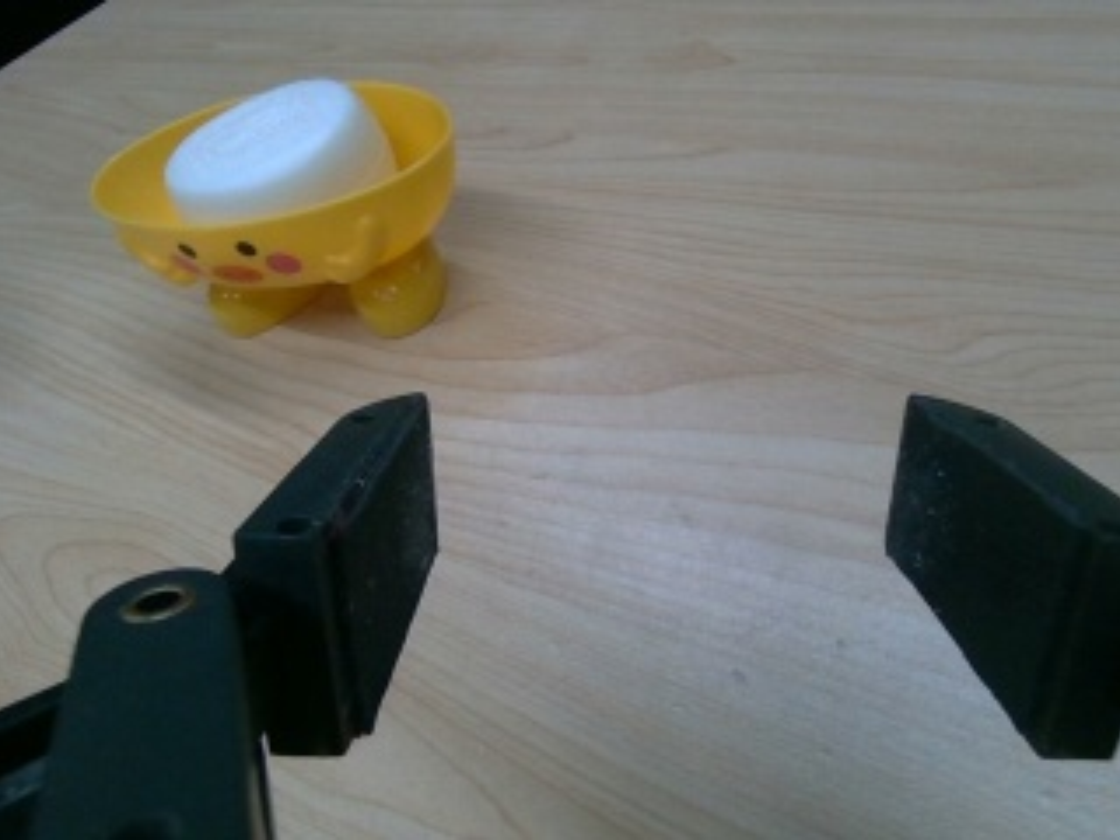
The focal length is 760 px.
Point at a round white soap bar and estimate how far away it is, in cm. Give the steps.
Pixel: (295, 148)
Endpoints: (168, 188), (377, 119)
Apparent size = √((377 - 168)² + (188 - 119)²) = 220 px
Physical size ≈ 6.4 cm
Depth = focal length · physical size / apparent size = 760 · 6.4 / 220 = 22.1 cm
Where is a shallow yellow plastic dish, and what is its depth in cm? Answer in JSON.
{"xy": [351, 239], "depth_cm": 21.5}
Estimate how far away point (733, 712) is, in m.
0.16
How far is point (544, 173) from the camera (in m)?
0.29
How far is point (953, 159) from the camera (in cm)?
25.2
